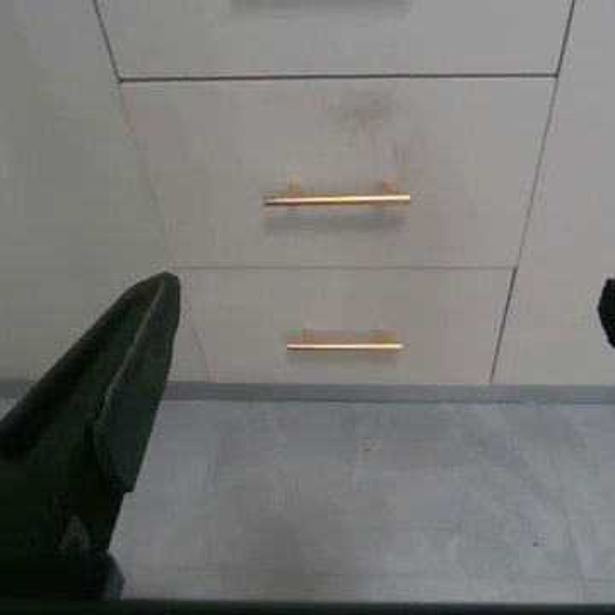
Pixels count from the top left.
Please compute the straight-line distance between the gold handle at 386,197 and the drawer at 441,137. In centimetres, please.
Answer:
8.1
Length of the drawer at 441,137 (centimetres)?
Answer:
40.3
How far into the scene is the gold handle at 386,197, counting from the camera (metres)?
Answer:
0.585
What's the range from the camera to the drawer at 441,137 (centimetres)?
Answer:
55.5
